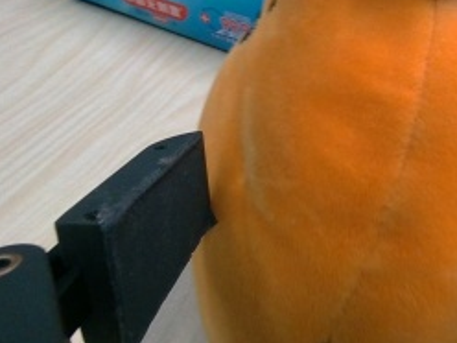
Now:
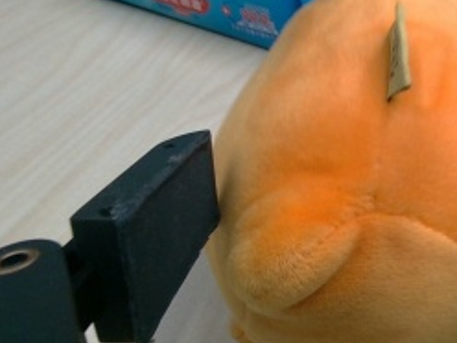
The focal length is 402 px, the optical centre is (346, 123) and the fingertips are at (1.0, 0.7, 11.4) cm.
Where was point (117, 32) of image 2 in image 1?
[90, 37]
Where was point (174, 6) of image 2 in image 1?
[151, 12]
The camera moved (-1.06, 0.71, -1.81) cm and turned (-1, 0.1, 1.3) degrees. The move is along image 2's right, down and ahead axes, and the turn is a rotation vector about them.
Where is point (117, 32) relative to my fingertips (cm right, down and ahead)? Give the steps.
Match in image 1: (90, 37)
Lens distortion: small
With the camera's turn undone = (90, 37) rotated by (1, -0.1, -1.3) degrees = (86, 35)
Parallax in x = 86 - 117 = -31 px
Pixels from centre = 86 - 346 = -260 px
Depth = (focal length × move right - pixels from centre × move ahead) / parallax = (402 × (-1.06) - (-260) × (-1.81)) / (-31) = (-426.12 - 470.6) / (-31) = -896.72 / (-31) = 28.9 cm
Right of the camera ≈ -16.7 cm
Down from the camera ≈ -6.7 cm
From the fingertips = (right, down, depth) - fingertips = (-16.7, -6.7, 28.9) - (1.0, 0.7, 11.4) = (-17.7, -7.4, 17.5) cm
Would the fingertips close on that exact spot? no
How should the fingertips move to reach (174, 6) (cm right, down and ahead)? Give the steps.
Match in image 1: (151, 12)
Lens distortion: small
With the camera's turn undone = (151, 12) rotated by (1, -0.1, -1.3) degrees = (147, 9)
Parallax in x = 147 - 174 = -27 px
Pixels from centre = 147 - 346 = -199 px
Depth = (focal length × move right - pixels from centre × move ahead) / parallax = (402 × (-1.06) - (-199) × (-1.81)) / (-27) = (-426.12 - 360.19) / (-27) = -786.31 / (-27) = 29.1 cm
Right of the camera ≈ -12.6 cm
Down from the camera ≈ -8.6 cm
From the fingertips = (right, down, depth) - fingertips = (-12.6, -8.6, 29.1) - (1.0, 0.7, 11.4) = (-13.6, -9.3, 17.7) cm
Would the fingertips close on that exact spot? no
